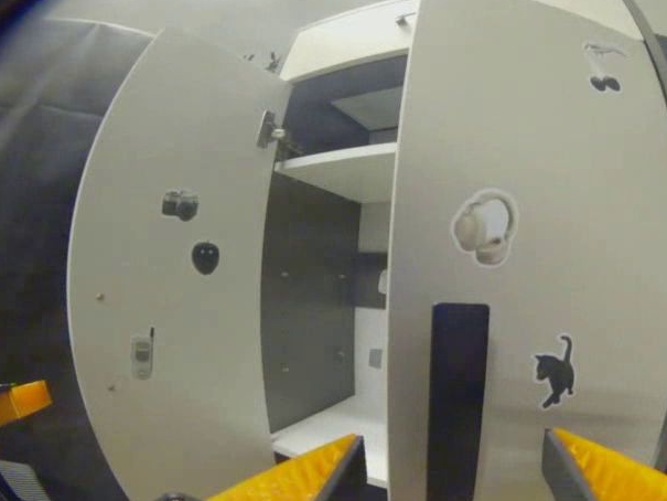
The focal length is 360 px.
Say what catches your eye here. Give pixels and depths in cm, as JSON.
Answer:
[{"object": "cabinet", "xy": [343, 52], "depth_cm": 43.4}]

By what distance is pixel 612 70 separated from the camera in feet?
0.675

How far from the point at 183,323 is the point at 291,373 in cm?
22.7

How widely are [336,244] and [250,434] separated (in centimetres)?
37.0

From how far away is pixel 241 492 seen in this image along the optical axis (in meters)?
0.093

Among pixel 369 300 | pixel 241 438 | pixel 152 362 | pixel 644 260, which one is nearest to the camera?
pixel 644 260

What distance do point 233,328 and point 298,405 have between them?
0.696ft

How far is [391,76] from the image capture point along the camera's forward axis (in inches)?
17.51

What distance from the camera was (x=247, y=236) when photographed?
0.436 meters

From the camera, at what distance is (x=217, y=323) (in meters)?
0.394

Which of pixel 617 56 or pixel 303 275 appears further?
pixel 303 275

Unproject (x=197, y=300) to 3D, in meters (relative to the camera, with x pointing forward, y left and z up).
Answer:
(0.371, 0.155, -0.056)

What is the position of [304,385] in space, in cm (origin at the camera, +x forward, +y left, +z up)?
(53.7, 5.8, -24.3)

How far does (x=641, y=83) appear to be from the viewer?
0.661 ft

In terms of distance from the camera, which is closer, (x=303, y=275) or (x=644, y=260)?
(x=644, y=260)

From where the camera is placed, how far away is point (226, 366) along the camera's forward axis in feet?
1.307

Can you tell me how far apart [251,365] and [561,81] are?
48.5 centimetres

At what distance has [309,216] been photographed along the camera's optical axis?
54.9 cm
